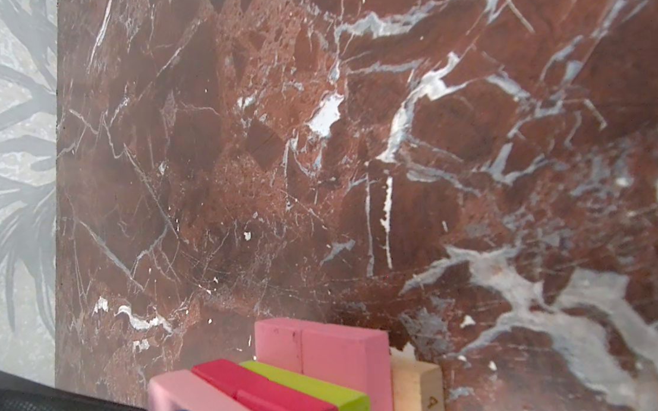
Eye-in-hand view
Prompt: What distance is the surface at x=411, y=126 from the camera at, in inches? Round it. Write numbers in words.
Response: six inches

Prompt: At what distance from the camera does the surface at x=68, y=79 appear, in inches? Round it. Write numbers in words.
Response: twenty inches

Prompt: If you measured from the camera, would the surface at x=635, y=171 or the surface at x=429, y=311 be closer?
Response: the surface at x=635, y=171

